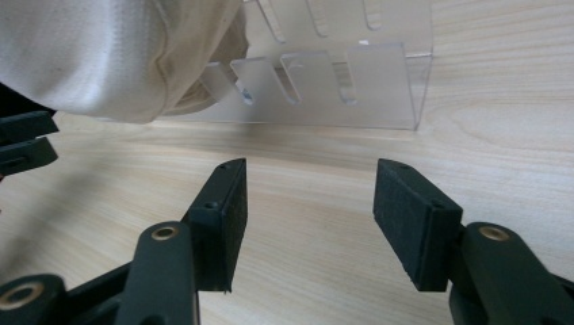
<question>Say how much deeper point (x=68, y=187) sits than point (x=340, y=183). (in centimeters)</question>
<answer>16.5 cm</answer>
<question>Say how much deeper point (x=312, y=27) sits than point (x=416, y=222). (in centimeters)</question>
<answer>14.9 cm</answer>
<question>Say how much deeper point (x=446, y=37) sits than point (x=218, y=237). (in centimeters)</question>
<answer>13.2 cm</answer>
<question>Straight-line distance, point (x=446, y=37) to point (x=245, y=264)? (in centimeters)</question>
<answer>20.7 cm</answer>
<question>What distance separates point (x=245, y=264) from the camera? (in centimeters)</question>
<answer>18.8 cm</answer>
